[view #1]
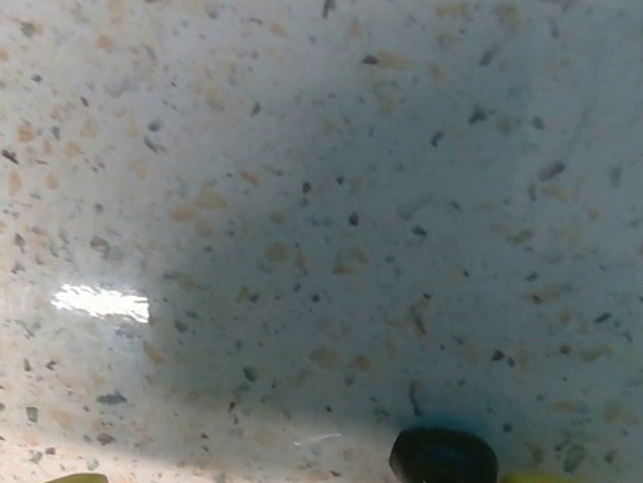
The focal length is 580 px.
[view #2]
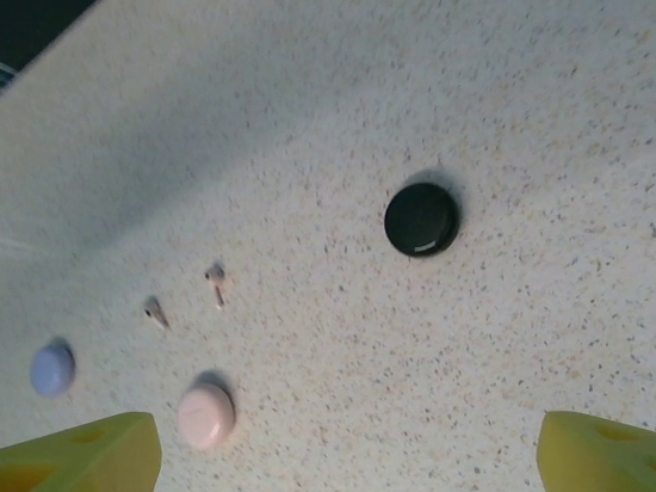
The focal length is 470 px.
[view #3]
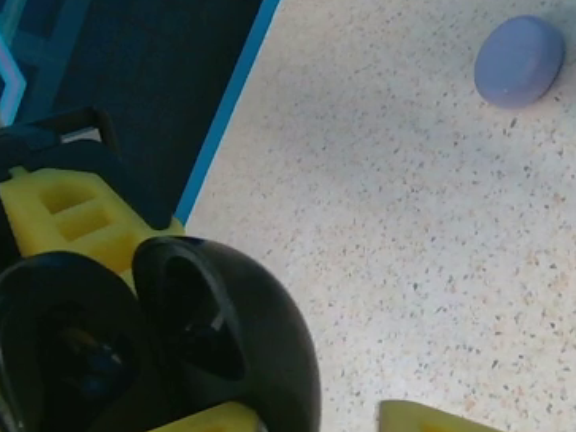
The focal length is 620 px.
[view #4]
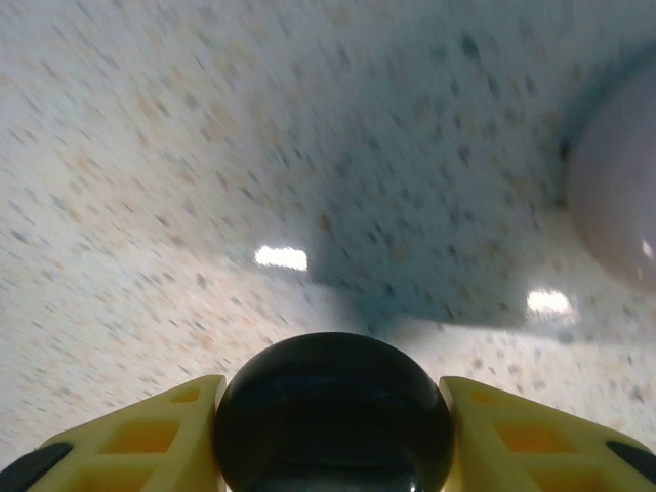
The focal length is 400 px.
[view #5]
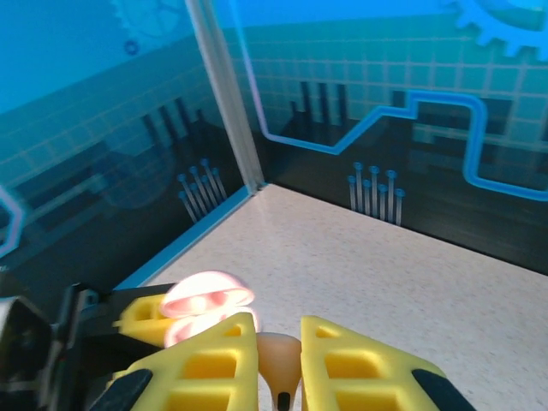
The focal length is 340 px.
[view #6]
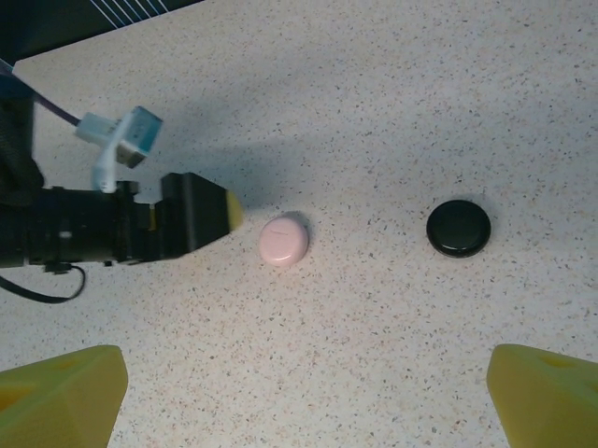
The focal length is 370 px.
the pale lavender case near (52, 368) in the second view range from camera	44.8 cm
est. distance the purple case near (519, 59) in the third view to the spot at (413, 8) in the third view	15.0 cm
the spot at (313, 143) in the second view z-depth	36.4 cm
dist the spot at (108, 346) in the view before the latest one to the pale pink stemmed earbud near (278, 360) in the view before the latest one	14.3 cm
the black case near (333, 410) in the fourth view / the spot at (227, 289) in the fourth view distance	6.6 cm
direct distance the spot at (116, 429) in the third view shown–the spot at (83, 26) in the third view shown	65.4 cm
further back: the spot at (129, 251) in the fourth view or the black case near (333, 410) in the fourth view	The spot at (129, 251) in the fourth view
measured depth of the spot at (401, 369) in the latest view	29.0 cm
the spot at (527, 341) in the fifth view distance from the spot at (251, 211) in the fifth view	60.4 cm
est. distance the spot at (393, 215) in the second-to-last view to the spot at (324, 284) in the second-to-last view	21.8 cm
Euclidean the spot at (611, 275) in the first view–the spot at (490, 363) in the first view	2.1 cm
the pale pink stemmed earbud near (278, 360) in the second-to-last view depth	8.8 cm
